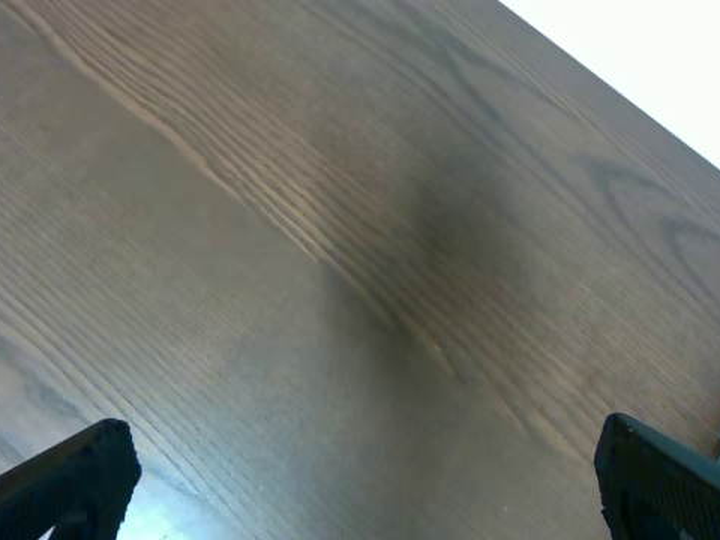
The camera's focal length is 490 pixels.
Q: In terms of distance to the camera, which is greater: the spot at (38,249) or the spot at (11,501)?
A: the spot at (38,249)
Q: What is the distance between the camera and the spot at (288,138) in cm?
A: Roughly 42.0 centimetres from the viewpoint.
Q: Say the depth of the spot at (516,330). I need it in cm.
A: Maybe 40.8 centimetres.
Q: Let me know the depth of the spot at (119,128). I need it in cm.
A: About 39.3 centimetres from the camera.
Q: Tell me which of the spot at (167,368) and the spot at (447,62) sits nearer to the lens.
A: The spot at (167,368).
Q: Distance of the spot at (516,330) relative to the spot at (447,62) in cm?
A: Roughly 26.7 centimetres.
